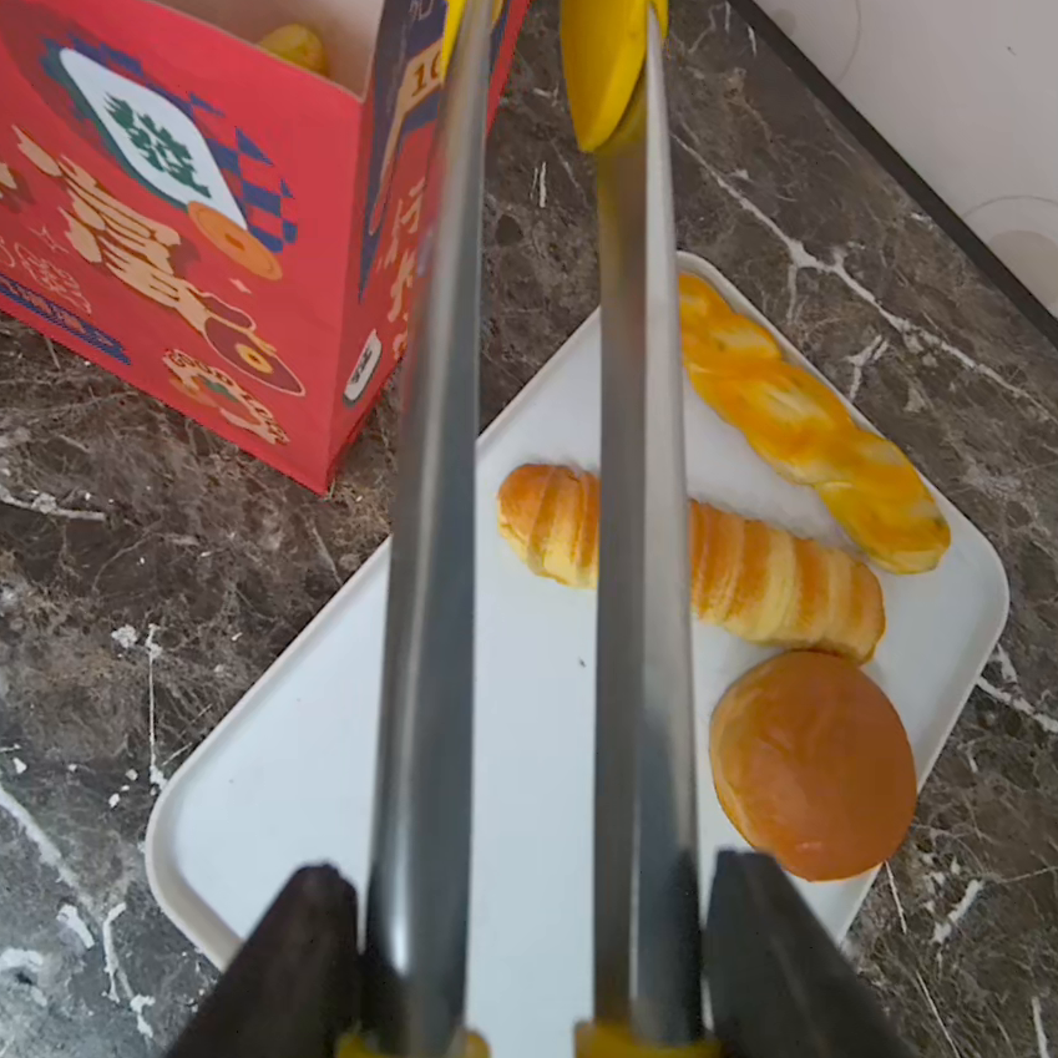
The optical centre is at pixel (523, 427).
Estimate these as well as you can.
### How many inches is the round brown bun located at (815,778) from the camera along each axis? The axes are x right, y up, z backward; give signed x, y, z.
(4.9, -5.8, -14.6)

